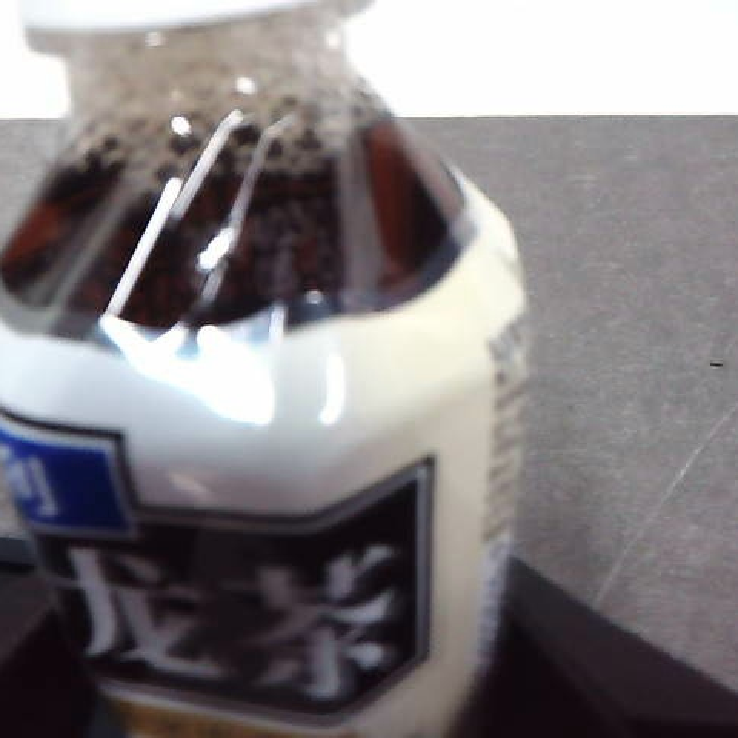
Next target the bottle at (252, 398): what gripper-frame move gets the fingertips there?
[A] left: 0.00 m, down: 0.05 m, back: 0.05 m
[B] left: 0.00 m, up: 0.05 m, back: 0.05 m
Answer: [B] left: 0.00 m, up: 0.05 m, back: 0.05 m
